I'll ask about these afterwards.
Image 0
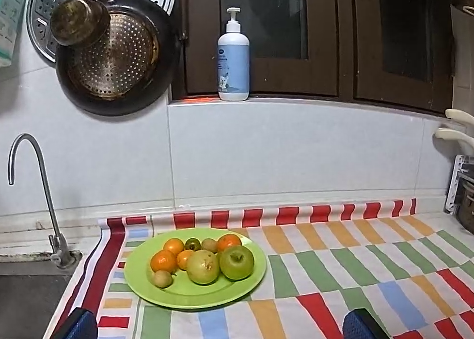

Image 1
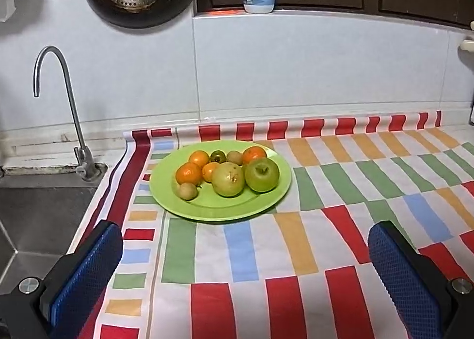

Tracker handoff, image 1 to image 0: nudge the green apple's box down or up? down
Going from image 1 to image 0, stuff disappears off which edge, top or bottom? bottom
